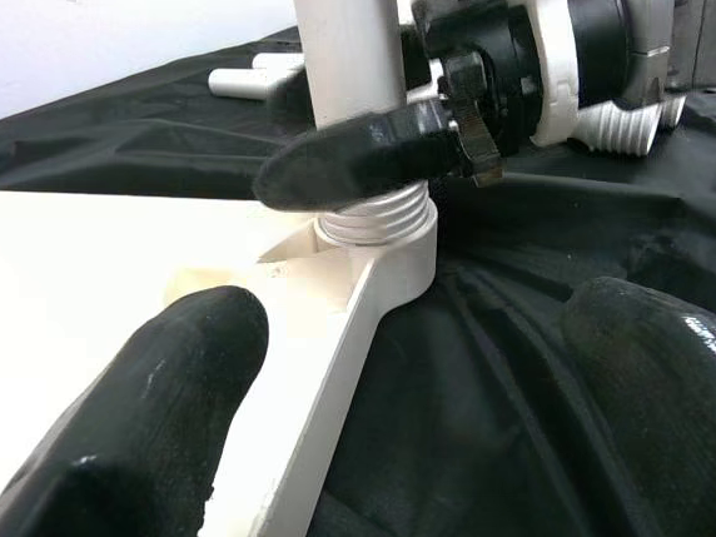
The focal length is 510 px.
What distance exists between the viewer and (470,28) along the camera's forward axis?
167 mm

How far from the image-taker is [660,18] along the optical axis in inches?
6.40

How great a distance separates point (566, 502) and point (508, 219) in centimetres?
14.9

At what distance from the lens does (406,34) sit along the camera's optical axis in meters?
0.200

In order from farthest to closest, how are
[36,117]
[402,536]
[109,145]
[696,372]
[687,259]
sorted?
1. [36,117]
2. [109,145]
3. [687,259]
4. [402,536]
5. [696,372]

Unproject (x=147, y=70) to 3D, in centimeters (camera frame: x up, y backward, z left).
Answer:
(21.8, -56.6, 23.2)

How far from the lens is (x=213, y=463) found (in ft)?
0.252

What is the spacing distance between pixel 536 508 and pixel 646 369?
10.2cm

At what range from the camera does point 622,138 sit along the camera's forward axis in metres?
0.306

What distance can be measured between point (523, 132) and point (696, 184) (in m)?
0.162

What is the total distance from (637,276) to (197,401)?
0.220 metres

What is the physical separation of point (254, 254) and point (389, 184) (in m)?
0.095

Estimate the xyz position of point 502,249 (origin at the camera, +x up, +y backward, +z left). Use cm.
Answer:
(0.9, -25.5, -7.3)

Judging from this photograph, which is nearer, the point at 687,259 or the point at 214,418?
the point at 214,418

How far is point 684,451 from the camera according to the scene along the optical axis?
0.216 feet

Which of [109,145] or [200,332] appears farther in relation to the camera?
[109,145]

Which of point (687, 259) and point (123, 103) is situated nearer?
point (687, 259)

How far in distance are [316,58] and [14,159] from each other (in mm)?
286

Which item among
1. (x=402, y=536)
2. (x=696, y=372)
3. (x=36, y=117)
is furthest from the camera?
(x=36, y=117)

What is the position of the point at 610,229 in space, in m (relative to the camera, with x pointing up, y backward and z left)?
(0.019, -0.250, -0.126)

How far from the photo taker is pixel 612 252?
24.0 centimetres

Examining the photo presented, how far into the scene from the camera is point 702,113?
0.363 meters

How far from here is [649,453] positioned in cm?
7.3
